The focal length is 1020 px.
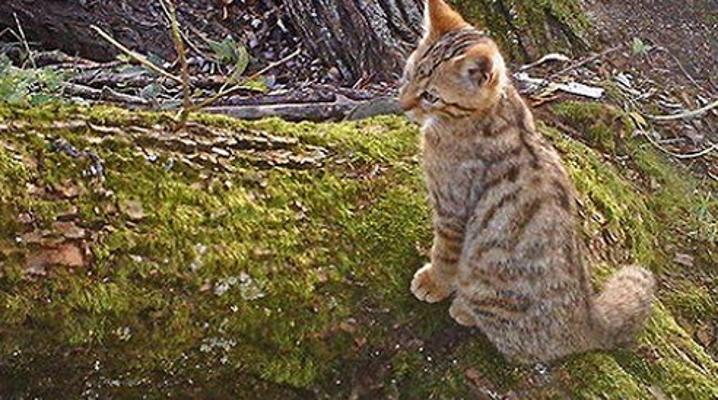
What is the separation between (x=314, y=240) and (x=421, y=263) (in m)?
0.23

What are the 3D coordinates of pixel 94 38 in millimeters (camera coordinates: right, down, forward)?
(-839, -511, 3216)

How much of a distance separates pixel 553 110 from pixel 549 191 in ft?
2.17

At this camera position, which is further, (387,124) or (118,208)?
(387,124)

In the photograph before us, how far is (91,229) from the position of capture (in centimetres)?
162

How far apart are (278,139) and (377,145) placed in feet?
0.79

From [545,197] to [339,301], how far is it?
16.9 inches

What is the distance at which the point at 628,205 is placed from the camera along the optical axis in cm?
234

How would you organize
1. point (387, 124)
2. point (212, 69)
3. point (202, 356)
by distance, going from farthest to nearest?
point (212, 69)
point (387, 124)
point (202, 356)

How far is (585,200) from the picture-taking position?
2.19m

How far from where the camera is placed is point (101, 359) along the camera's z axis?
5.22 ft

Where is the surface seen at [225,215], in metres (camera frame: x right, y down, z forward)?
(-0.23, 0.03, 1.76)

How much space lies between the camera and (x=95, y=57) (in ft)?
10.6

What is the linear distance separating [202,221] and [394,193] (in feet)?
1.46

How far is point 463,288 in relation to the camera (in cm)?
184

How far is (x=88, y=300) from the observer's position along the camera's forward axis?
1.57 m

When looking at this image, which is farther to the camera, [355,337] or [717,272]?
[717,272]

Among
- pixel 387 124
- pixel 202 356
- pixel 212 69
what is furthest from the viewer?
pixel 212 69

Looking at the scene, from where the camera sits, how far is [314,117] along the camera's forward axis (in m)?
2.51

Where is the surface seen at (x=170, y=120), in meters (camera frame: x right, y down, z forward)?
(-0.35, -0.15, 1.87)

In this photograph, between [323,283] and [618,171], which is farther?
[618,171]

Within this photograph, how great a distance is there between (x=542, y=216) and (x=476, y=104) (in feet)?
0.84

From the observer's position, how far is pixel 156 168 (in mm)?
1759
